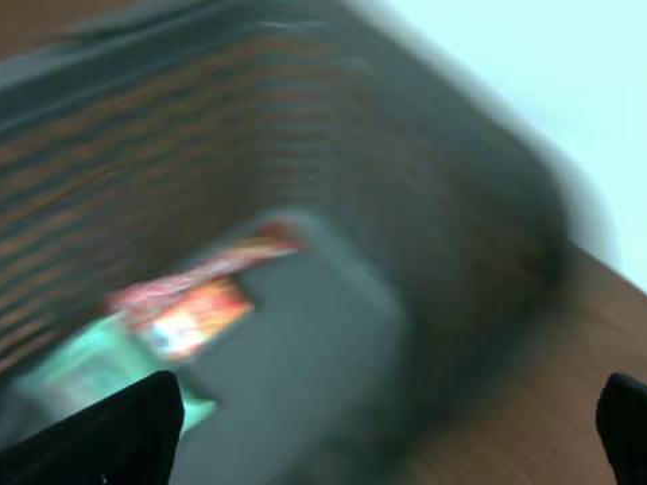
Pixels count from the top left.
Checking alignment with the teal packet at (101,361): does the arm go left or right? Left, I think.
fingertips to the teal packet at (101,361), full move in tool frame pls Move 25.6 centimetres to the left, 19.4 centimetres down and 23.1 centimetres forward.
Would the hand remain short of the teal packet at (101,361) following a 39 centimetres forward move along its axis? nope
